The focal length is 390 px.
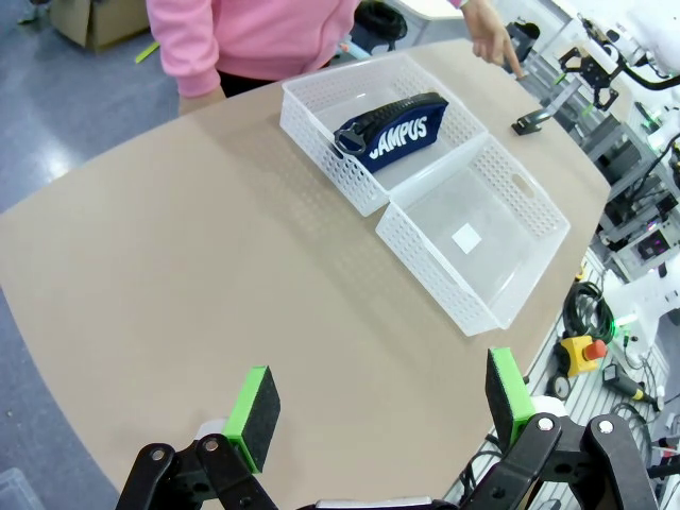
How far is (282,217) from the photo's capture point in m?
0.479

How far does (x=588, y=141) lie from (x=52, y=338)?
9.622 ft

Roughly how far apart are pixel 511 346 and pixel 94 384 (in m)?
0.533

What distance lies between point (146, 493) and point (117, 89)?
81.10 inches

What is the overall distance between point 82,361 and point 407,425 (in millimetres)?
363

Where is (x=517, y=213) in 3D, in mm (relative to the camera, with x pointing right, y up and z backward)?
(313, 85, -630)

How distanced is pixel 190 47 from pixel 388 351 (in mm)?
502

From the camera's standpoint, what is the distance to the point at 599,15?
2338 millimetres

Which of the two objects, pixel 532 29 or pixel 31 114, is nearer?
pixel 31 114

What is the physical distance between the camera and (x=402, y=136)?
0.578 meters

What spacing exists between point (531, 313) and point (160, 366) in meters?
0.525

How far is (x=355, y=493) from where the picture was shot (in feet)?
1.177

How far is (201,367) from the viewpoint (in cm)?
36.7

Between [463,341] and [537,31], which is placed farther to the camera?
[537,31]

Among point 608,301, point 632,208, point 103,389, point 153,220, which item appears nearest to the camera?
point 103,389

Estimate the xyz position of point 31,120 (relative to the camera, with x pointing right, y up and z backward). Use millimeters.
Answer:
(-1498, 681, -1340)

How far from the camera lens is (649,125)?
1902 millimetres

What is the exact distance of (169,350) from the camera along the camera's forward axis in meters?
0.363

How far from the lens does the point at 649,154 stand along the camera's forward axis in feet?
5.567

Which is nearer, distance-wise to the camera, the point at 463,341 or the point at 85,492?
the point at 463,341

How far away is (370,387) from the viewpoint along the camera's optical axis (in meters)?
0.419

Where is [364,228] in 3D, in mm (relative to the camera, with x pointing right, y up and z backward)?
(32, 43, -514)

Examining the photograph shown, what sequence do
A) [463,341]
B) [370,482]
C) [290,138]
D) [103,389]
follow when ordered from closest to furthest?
[103,389]
[370,482]
[463,341]
[290,138]
